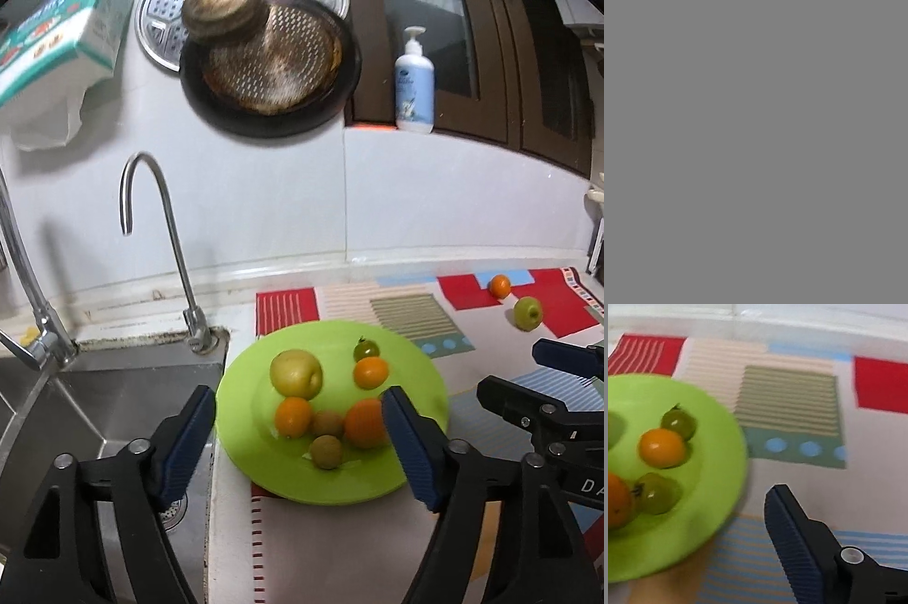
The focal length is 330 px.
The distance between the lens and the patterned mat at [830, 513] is 9.7 in.
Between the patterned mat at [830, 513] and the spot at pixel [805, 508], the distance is 0.8 in.
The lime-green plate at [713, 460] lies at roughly 10.1 in from the camera.
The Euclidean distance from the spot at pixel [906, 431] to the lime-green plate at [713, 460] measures 7.9 in.
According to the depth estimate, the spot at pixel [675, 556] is 7.6 in from the camera.
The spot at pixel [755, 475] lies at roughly 10.5 in from the camera.
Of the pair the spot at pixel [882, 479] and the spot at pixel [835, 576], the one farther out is the spot at pixel [882, 479].
